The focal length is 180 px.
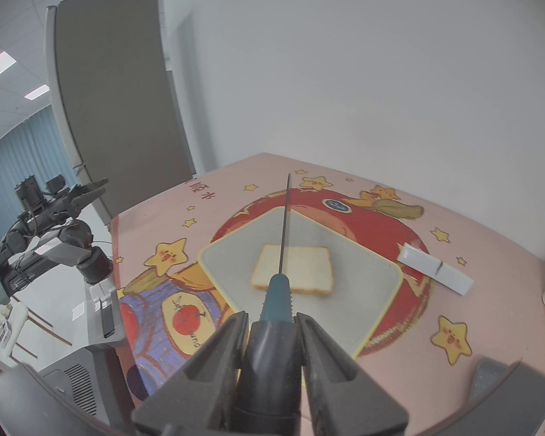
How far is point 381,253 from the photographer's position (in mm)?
246

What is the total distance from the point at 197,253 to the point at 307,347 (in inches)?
10.38

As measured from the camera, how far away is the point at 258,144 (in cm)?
71.2

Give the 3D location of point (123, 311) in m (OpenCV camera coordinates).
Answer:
(-0.216, 0.135, 0.192)

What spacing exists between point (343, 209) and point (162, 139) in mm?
843

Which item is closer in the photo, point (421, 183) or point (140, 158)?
point (421, 183)

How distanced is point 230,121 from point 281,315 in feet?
2.887

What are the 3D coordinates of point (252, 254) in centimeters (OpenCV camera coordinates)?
(-3.0, 5.5, 26.9)

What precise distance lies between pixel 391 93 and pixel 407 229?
30.4 cm

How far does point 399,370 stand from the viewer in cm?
11.9

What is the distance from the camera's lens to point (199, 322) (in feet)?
0.610

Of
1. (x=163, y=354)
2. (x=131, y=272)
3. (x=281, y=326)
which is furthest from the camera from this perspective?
(x=131, y=272)

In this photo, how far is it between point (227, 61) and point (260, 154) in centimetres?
42.9

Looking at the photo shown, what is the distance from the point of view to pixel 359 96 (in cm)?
36.3

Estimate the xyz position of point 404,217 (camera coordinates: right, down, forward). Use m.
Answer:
(0.264, -0.003, 0.310)

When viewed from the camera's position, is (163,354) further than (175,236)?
No

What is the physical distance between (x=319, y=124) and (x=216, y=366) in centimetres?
56.5

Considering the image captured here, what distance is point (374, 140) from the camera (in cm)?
39.5

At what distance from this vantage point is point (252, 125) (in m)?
0.678

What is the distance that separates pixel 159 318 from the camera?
18.9 centimetres

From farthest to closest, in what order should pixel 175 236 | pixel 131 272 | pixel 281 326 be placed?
pixel 175 236
pixel 131 272
pixel 281 326

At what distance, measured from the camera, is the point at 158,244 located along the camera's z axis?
1.011 ft

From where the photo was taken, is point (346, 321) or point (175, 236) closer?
point (346, 321)
